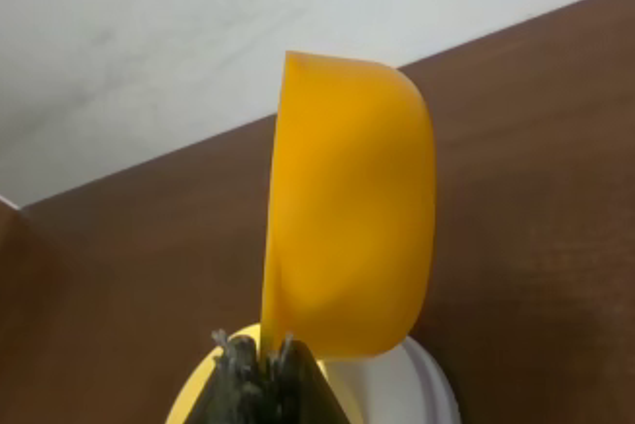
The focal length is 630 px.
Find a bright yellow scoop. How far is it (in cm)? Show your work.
Location: (352, 191)
Opposite edges: (340, 356), (363, 63)
Size in pixels = √((363 - 340)² + (356 - 63)²) = 294 px
Real size ≈ 5.3 cm
Distance = focal length · real size / size in pixels = 630 · 5.3 / 294 = 11.4 cm
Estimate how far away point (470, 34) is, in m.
0.522
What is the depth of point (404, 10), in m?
0.524
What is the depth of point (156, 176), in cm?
78.3
